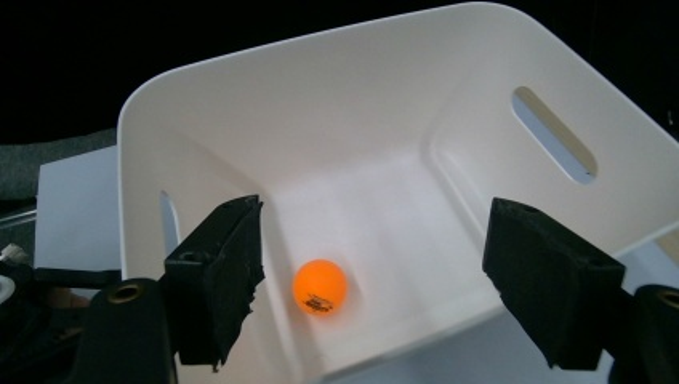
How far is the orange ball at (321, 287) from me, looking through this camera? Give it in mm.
242 millimeters.
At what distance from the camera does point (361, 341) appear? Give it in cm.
26.0 centimeters.
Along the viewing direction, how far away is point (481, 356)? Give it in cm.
25.6 centimeters.
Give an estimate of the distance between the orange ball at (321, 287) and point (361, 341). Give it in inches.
2.2 inches.
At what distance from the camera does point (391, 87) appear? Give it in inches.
10.8 inches.
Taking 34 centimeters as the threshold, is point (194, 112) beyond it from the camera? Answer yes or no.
No.
